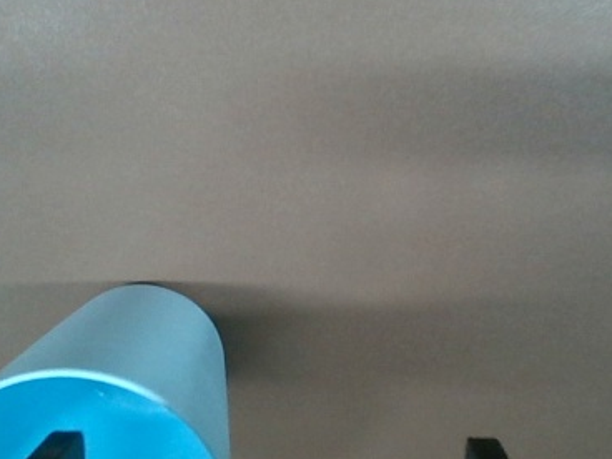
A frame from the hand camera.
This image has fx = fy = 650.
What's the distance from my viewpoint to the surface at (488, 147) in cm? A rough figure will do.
22 cm.
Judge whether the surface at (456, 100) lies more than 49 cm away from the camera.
No.
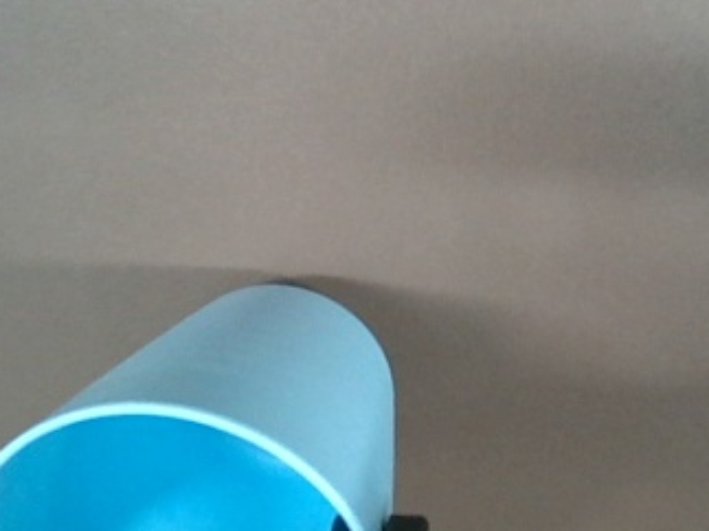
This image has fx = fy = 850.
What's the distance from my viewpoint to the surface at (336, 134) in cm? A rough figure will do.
21 cm.
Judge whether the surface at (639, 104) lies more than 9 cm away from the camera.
Yes.
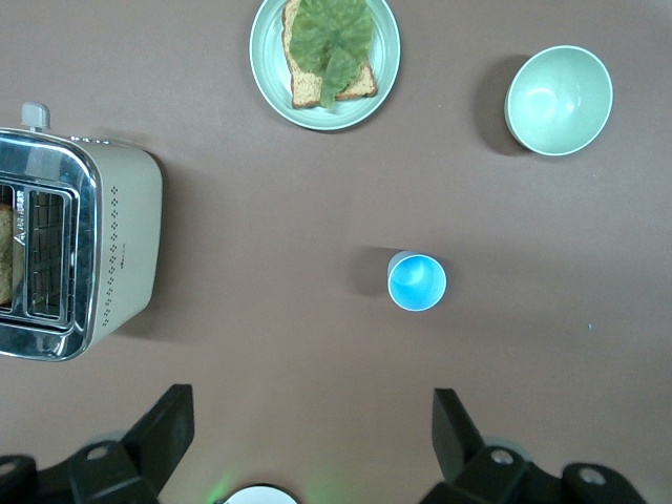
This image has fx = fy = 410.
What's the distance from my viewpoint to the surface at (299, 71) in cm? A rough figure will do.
54 cm.
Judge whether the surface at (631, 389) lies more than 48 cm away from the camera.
Yes.
